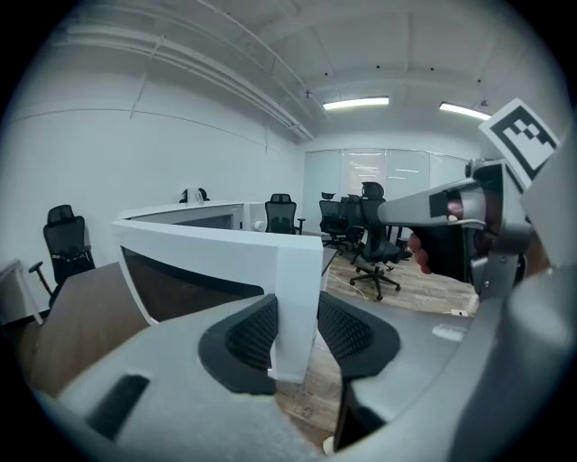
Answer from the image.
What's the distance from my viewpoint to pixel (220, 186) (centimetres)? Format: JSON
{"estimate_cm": 202}
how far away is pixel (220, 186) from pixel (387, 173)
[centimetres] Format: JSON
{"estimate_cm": 356}
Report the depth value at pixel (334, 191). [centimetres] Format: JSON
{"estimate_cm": 345}
